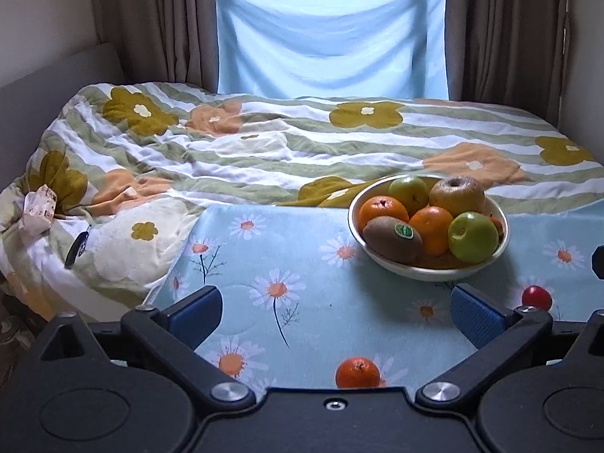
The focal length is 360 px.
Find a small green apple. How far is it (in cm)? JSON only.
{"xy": [473, 237], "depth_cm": 34.6}
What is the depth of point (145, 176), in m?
1.015
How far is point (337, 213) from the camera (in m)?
0.503
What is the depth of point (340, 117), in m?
1.256
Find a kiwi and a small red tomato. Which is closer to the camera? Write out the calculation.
Kiwi: pixel (390, 237), depth ≈ 36.6 cm
Small red tomato: pixel (534, 295), depth ≈ 32.9 cm
Depths: 32.9 < 36.6
Answer: small red tomato
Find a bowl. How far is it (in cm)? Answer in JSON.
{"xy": [433, 269], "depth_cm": 37.6}
